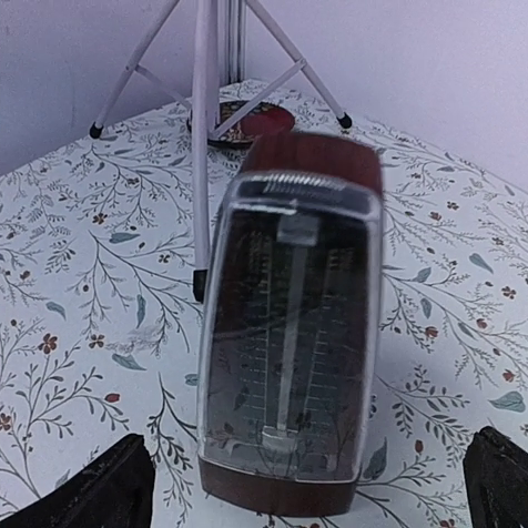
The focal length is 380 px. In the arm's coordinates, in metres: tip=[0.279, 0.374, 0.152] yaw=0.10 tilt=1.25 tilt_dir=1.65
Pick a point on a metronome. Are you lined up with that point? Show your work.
Metronome: at (292, 322)
Going straight down, the gripper lands at: (294, 520)
Error right in the picture ≈ -0.006 m
Error up in the picture ≈ 0.034 m
Picture right, in the arm's axes = (cos(yaw), sin(yaw)) = (cos(0.10), sin(0.10)) = (0.995, 0.100)
Picture up, in the arm's axes = (-sin(yaw), cos(yaw)) = (-0.100, 0.995)
Move = error right × picture right + error up × picture up = -0.006 × (0.995, 0.100) + 0.034 × (-0.100, 0.995) = (-0.009, 0.033) m
New position = tip + move = (0.279, 0.374) + (-0.009, 0.033) = (0.270, 0.407) m
Length of the move = √((-0.009)² + 0.033²) = 0.034 m
Lined up (within 0.02 m)? 0.034 ≥ 0.02, so no
